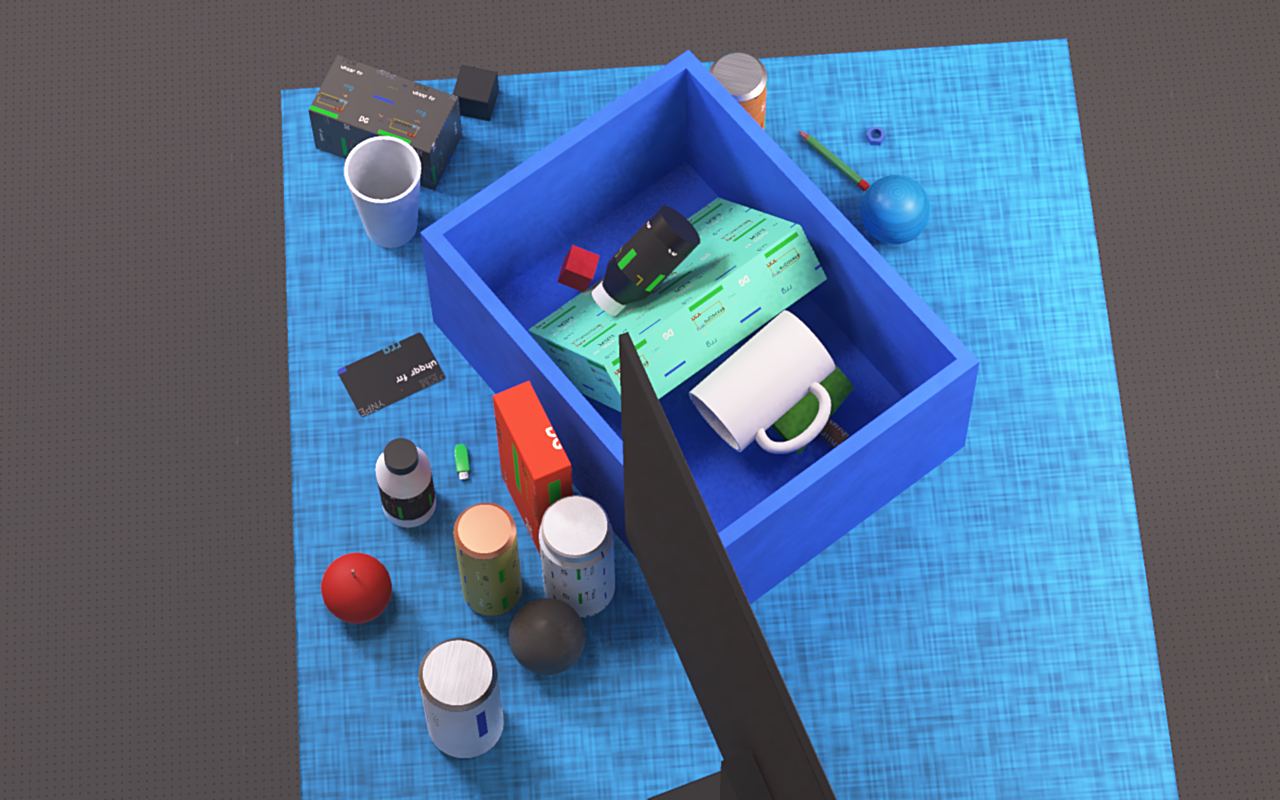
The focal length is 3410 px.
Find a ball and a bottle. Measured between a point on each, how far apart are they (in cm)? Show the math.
Ball: at (895, 209), depth ≈ 311.0 cm
Bottle: at (646, 260), depth ≈ 296.8 cm
Gap in the image plane ≈ 23.4 cm
Depth gap = 311.0 - 296.8 = 14.2 cm
Distance = √(gap in the image plane² + depth gap²) = √(23.4² + 14.2²) = 27.4 cm
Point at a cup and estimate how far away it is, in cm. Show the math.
Position in the image: (385, 189)
Opposite edges: (370, 138), (409, 239)
Size in the image = √((409 - 370)² + (239 - 138)²) = 108 px
Real size ≈ 10.4 cm
Depth = focal length × real size / size in the image = 3410 × 10.4 / 108 = 328.4 cm
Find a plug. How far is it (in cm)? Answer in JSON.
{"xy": [462, 461], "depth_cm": 306.3}
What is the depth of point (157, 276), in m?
3.97
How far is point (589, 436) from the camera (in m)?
2.91
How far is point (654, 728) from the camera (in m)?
2.96
